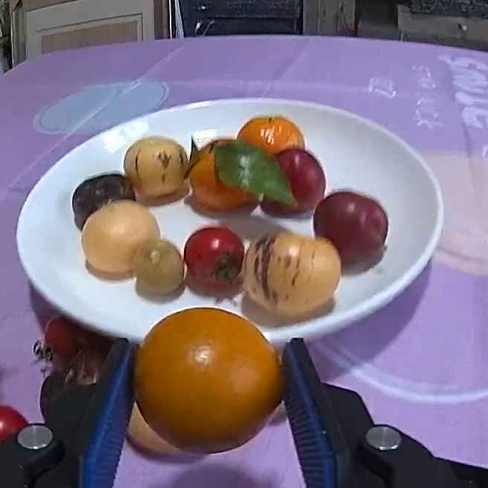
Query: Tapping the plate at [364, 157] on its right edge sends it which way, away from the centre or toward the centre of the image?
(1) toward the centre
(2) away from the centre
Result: 1
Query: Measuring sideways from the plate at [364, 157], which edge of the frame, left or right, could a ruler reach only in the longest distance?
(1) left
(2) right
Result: 1
